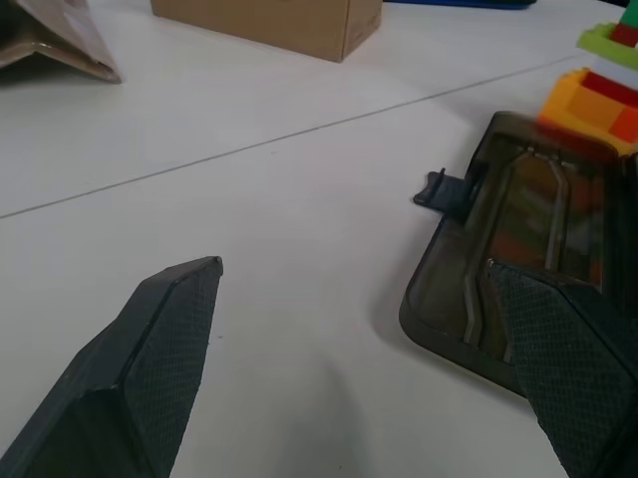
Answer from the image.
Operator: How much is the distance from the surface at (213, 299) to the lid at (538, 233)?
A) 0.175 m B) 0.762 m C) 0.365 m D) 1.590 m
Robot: A) 0.175 m
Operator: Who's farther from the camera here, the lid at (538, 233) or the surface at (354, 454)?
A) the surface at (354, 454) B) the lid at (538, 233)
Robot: B) the lid at (538, 233)
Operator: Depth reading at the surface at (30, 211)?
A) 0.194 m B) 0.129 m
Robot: A) 0.194 m
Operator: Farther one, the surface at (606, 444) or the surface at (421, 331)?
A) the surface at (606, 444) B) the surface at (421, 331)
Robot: B) the surface at (421, 331)
